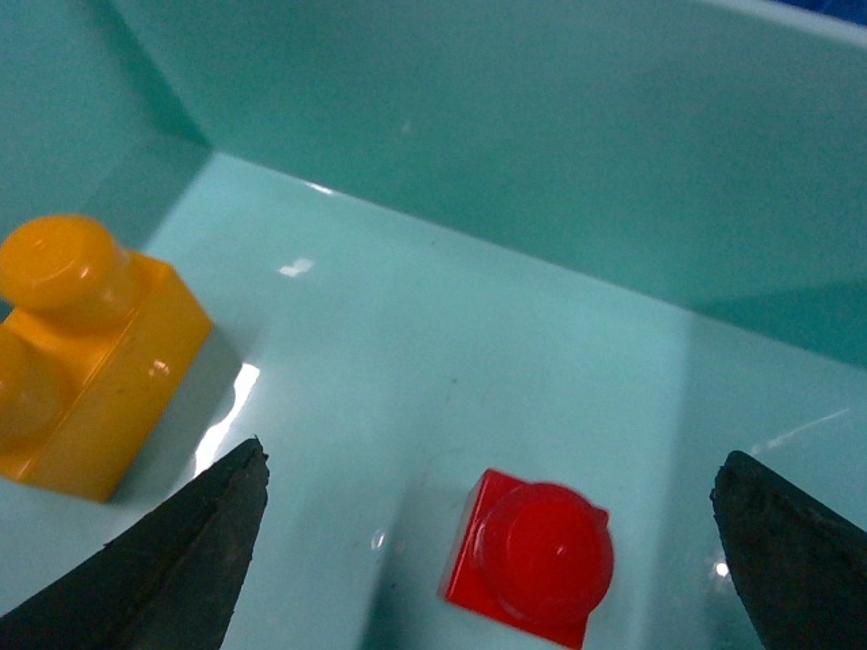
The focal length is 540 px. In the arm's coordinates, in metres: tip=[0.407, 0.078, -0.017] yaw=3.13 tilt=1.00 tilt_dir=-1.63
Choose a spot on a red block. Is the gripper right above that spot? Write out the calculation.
Red block: at (533, 554)
Spot straight below the gripper: (458, 516)
Offset right in the image ≈ 0.010 m
Offset up in the image ≈ -0.015 m
Image right, in the arm's axes = (cos(yaw), sin(yaw)) = (cos(3.13), sin(3.13)) = (-1.000, 0.012)
Image up, in the arm's axes = (-sin(yaw), cos(yaw)) = (-0.012, -1.000)
Move = offset right × image right + offset up × image up = 0.010 × (-1.000, 0.012) + (-0.015) × (-0.012, -1.000) = (-0.010, 0.015) m
Target = tip + move = (0.407, 0.078) + (-0.010, 0.015) = (0.397, 0.093) m
Length of the move = √((-0.010)² + 0.015²) = 0.018 m
Lined up (within 0.02 m)? 0.018 < 0.02, so yes
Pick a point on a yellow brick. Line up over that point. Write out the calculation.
Yellow brick: at (83, 359)
Spot straight below the gripper: (458, 516)
Offset right in the image ≈ -0.095 m
Offset up in the image ≈ 0.028 m
Image right, in the arm's axes = (cos(yaw), sin(yaw)) = (cos(3.13), sin(3.13)) = (-1.000, 0.012)
Image up, in the arm's axes = (-sin(yaw), cos(yaw)) = (-0.012, -1.000)
Move = offset right × image right + offset up × image up = -0.095 × (-1.000, 0.012) + 0.028 × (-0.012, -1.000) = (0.095, -0.029) m
Target = tip + move = (0.407, 0.078) + (0.095, -0.029) = (0.502, 0.049) m
Length of the move = √(0.095² + (-0.029)²) = 0.099 m
Lined up before moving (within 0.02 m)? 0.099 ≥ 0.02, so no
